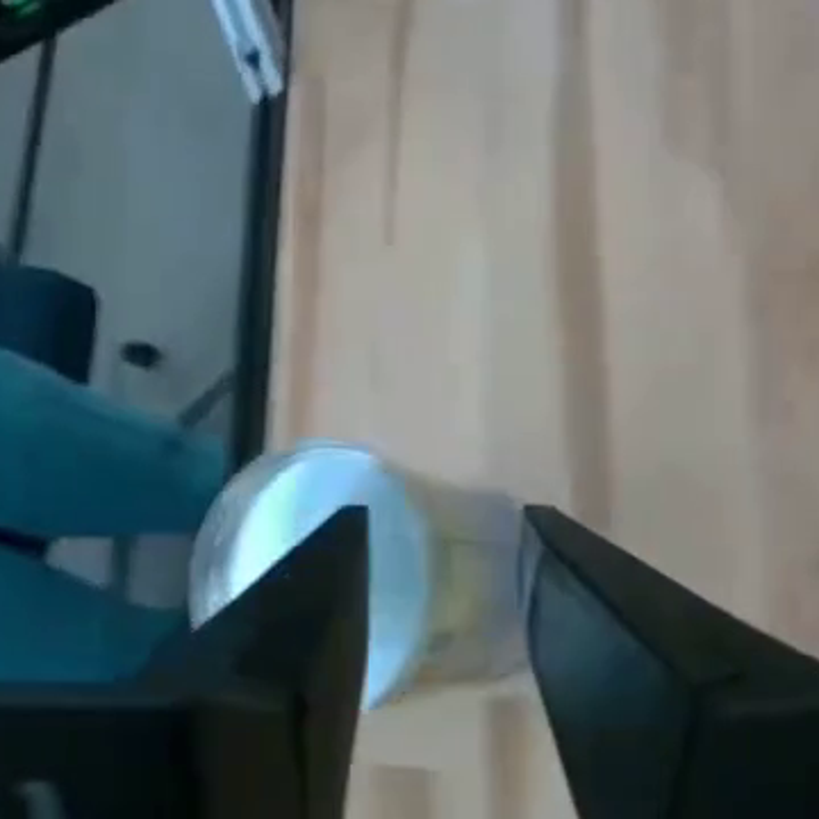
Q1. How far ahead, along the approach direction, is the can at pixel (447, 531) from the gripper fingers? A rough figure will do.
A1. 7 centimeters

